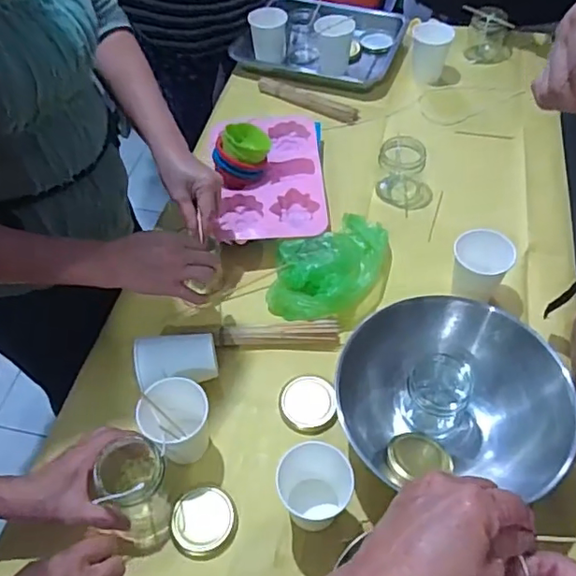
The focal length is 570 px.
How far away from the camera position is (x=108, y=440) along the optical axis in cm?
59.6

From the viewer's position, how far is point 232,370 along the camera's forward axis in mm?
712

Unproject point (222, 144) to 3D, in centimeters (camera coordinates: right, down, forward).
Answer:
(-9.2, -20.0, 78.8)

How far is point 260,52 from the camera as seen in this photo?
1.049 meters

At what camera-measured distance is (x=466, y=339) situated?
1.919 feet

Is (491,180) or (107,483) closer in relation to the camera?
(107,483)

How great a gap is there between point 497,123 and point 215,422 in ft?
2.225

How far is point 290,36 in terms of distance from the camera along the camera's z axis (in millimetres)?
1059

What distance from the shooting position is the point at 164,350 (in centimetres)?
64.7

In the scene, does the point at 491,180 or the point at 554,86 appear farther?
the point at 491,180

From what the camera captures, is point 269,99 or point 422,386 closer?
point 422,386

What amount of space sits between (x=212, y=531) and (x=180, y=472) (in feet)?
0.242

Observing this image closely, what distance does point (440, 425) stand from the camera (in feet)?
2.161

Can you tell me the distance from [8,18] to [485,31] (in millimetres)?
823

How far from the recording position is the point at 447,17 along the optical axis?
3.744ft

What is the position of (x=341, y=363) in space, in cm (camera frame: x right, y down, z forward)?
(5.7, 8.0, 59.7)

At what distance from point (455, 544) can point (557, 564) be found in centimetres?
8.5

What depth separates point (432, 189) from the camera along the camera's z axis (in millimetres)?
870

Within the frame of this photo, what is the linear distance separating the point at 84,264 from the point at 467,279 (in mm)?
473

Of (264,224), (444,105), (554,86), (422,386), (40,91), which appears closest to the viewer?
(554,86)

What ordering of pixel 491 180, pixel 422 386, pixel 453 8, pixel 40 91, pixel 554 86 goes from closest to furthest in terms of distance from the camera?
pixel 554 86
pixel 40 91
pixel 422 386
pixel 491 180
pixel 453 8

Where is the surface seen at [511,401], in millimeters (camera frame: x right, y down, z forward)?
(248, 126, 628)

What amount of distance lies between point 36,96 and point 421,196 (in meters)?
0.549
